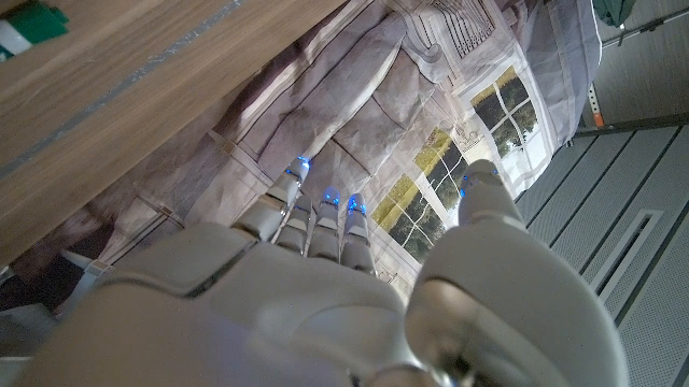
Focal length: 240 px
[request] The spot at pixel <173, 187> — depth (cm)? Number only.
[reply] 50.5
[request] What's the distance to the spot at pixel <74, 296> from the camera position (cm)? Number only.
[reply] 46.0
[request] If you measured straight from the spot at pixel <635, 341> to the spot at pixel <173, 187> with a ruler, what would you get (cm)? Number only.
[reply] 176.5
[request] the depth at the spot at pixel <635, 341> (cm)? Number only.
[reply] 102.5
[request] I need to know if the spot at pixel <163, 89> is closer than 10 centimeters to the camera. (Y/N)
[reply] N.
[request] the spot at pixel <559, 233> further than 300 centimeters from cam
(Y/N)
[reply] N.
